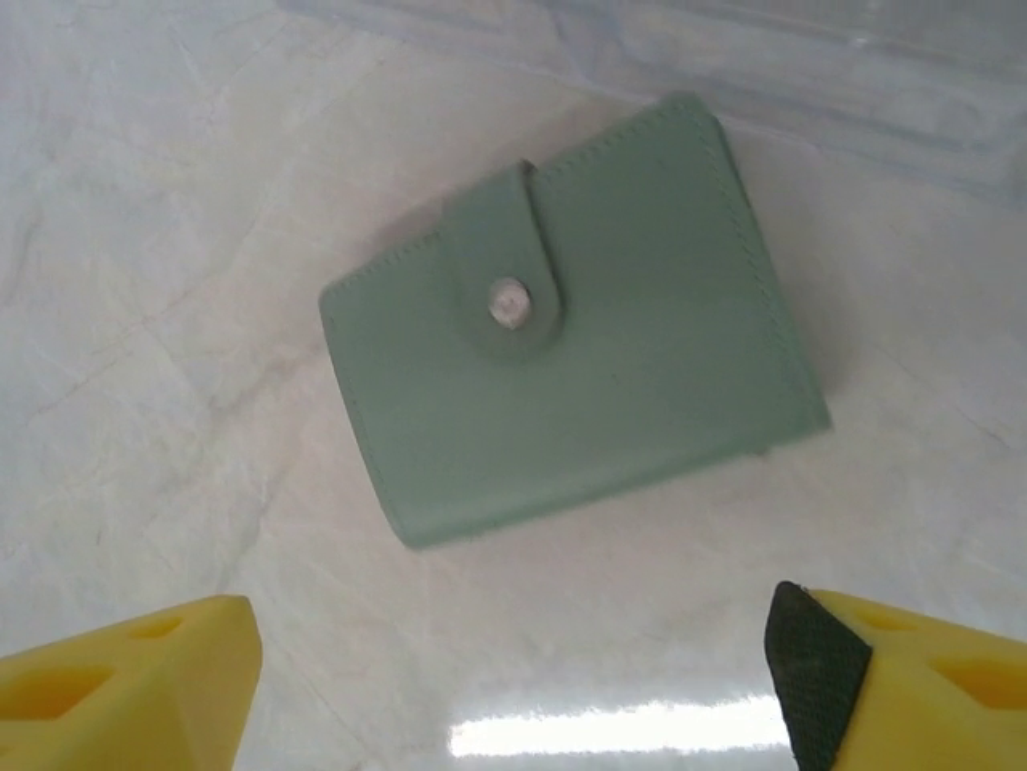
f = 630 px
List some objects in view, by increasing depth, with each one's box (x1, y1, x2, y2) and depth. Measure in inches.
1. clear plastic container: [281, 0, 1027, 202]; 5.0 in
2. green leather wallet: [321, 95, 830, 548]; 5.3 in

